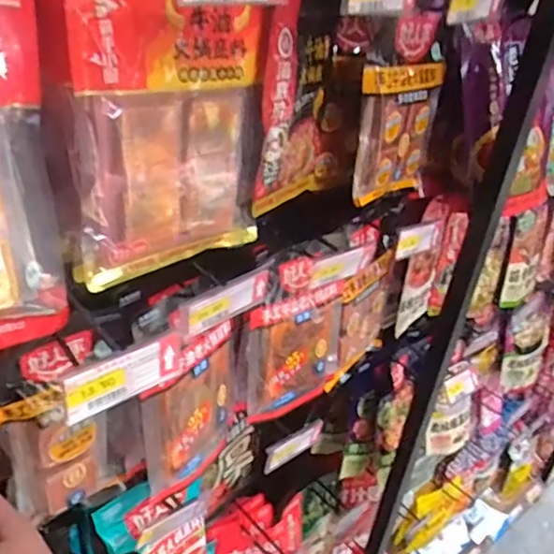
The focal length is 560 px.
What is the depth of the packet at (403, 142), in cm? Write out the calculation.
Edge pixels: (376, 65), (363, 206)
Actual size ≈ 18.3 cm
Apparent size = √((376 - 363)² + (206 - 65)²) = 142 px
Depth = focal length · actual size / apparent size = 560 · 18.3 / 142 = 72.2 cm
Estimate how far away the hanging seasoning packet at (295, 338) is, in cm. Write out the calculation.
Edge pixels: (298, 257), (287, 412)
Actual size ≈ 20.9 cm
Apparent size = √((298 - 287)² + (412 - 257)²) = 155 px
Depth = focal length · actual size / apparent size = 560 · 20.9 / 155 = 75.5 cm
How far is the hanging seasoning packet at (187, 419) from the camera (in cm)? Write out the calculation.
Edge pixels: (231, 321), (153, 496)
Actual size ≈ 22.2 cm
Apparent size = √((231 - 153)² + (496 - 321)²) = 192 px
Depth = focal length · actual size / apparent size = 560 · 22.2 / 192 = 64.8 cm
